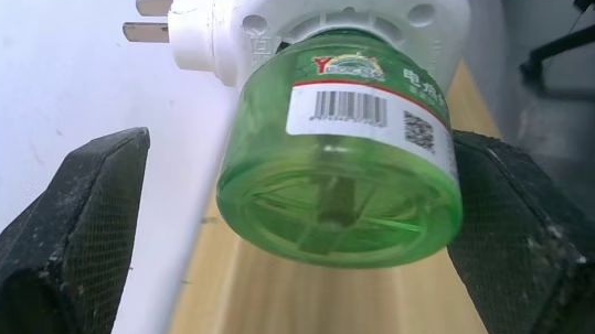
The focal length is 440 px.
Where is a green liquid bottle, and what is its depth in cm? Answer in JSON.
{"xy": [340, 169], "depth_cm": 6.7}
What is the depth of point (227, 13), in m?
0.11
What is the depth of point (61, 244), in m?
0.06
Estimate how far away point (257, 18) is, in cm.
9.9
